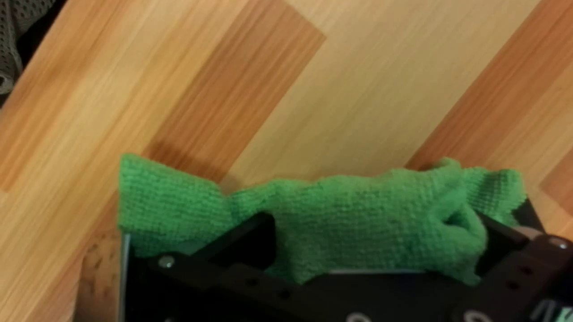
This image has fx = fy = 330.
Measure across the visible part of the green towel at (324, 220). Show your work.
Real span: about 15.9 cm
Edge pixels: (118, 217), (517, 223)
Apparent span = sqrt((517 - 118)^2 + (223 - 217)^2) = 399 px
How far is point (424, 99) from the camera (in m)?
0.133
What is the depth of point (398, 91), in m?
0.131
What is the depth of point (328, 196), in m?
0.121
